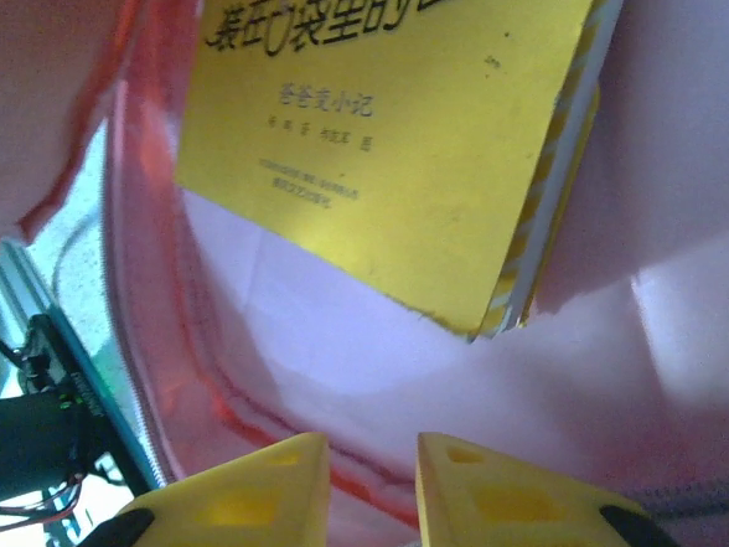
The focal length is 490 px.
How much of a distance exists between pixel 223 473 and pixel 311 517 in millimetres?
15

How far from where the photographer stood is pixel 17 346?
0.417 m

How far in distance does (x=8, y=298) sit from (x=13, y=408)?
18.2 cm

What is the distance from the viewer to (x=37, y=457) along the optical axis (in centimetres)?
29.3

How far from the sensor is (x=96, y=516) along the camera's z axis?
32.4 cm

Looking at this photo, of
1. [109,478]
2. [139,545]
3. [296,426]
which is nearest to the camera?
[139,545]

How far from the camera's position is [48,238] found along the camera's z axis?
380 millimetres

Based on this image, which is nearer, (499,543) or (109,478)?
(499,543)

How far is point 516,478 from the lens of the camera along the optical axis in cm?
7.1

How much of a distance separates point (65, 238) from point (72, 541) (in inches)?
8.65

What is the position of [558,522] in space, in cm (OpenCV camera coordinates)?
(2.4, 3.1, 6.0)

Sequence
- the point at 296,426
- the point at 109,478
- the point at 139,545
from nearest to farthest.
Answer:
1. the point at 139,545
2. the point at 296,426
3. the point at 109,478

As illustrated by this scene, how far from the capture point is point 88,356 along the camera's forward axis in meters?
0.336

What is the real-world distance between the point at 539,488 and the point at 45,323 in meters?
0.402

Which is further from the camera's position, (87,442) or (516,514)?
(87,442)

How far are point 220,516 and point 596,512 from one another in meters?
0.053

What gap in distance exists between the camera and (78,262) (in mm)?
344

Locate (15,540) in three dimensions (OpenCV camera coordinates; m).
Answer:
(-0.301, 0.230, 0.413)

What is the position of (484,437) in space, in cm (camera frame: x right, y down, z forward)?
(3.4, 4.6, 13.6)

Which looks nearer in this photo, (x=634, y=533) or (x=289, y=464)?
(x=634, y=533)

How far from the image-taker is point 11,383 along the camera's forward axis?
0.416 meters

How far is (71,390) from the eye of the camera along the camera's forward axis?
32.6cm

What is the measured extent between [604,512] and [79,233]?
370 mm
